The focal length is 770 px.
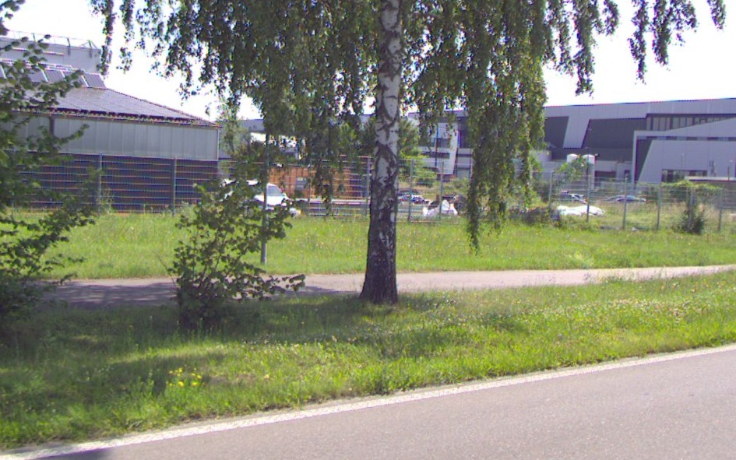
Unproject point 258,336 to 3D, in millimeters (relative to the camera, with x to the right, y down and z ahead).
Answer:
(-1106, 1021, 7622)

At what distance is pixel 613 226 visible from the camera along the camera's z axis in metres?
33.8

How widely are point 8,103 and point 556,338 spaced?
5.72 metres

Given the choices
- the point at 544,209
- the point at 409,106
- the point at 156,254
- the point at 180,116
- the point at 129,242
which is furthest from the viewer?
the point at 544,209

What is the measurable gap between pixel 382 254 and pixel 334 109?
7.04ft

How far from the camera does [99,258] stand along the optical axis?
14.1 m

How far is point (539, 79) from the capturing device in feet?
45.9

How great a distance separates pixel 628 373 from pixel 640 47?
5.77 metres

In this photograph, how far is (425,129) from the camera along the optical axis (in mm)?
12019

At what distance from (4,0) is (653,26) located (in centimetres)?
895

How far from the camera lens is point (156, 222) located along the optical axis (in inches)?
818

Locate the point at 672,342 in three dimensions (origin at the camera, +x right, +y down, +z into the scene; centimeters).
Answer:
(314, 113, 873)

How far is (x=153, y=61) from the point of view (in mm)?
11509

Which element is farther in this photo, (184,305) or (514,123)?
(514,123)

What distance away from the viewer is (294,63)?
8.76 metres

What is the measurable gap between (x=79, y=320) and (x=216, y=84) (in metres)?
4.07

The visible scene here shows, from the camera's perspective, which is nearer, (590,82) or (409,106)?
(590,82)

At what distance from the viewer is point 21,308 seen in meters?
7.63

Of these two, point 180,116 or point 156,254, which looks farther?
point 180,116

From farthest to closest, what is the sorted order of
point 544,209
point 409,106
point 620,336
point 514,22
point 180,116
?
point 544,209 > point 180,116 > point 409,106 > point 514,22 > point 620,336

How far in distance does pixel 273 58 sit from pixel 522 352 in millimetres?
4816

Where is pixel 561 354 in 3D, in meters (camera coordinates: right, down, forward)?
(1.77, 1.12, 7.62)

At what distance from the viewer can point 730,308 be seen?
10.3 m
